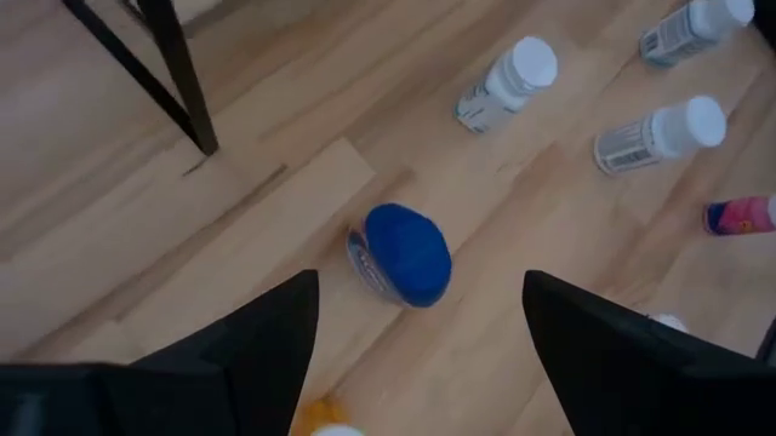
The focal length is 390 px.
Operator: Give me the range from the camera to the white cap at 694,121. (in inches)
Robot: approx. 12.2 inches
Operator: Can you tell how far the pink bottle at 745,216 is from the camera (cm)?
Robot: approx. 39.7 centimetres
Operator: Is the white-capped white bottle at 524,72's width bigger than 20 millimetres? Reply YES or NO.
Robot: YES
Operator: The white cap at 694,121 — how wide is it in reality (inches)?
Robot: approx. 1.9 inches
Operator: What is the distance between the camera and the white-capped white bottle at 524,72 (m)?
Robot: approx. 0.277 metres
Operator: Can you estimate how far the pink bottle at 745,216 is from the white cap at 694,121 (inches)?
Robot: approx. 6.5 inches
